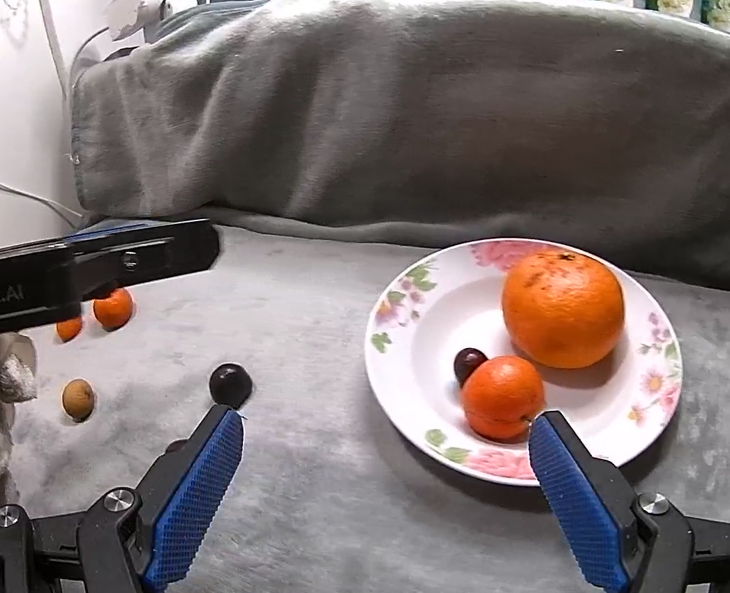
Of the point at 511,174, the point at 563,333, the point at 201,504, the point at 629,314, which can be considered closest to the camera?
the point at 201,504

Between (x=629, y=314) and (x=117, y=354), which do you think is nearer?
(x=629, y=314)

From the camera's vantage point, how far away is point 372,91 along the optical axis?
0.913ft

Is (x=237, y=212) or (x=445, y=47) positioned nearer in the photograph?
(x=445, y=47)

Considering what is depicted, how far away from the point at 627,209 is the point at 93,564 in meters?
0.336

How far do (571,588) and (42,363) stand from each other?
0.407 m

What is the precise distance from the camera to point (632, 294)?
0.756 ft

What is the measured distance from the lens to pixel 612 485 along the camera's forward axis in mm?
75

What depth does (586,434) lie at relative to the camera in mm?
184

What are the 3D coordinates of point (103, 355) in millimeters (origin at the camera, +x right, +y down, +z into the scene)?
(-209, 46, 296)

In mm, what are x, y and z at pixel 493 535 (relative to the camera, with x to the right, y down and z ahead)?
(56, 107, 165)

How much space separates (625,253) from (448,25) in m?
0.210

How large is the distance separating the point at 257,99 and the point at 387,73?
113mm

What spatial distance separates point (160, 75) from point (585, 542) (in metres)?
0.426

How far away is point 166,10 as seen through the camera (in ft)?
1.048

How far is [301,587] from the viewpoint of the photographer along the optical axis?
0.156 m

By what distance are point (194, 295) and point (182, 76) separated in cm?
19.1

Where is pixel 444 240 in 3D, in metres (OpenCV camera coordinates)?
(0.064, -0.046, 0.344)

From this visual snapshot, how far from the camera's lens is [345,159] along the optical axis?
1.067ft

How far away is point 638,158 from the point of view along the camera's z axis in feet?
0.783

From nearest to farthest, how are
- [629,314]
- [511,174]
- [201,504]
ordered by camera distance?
[201,504] < [629,314] < [511,174]

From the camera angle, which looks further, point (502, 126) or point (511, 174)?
point (511, 174)

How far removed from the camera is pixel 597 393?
0.690 ft
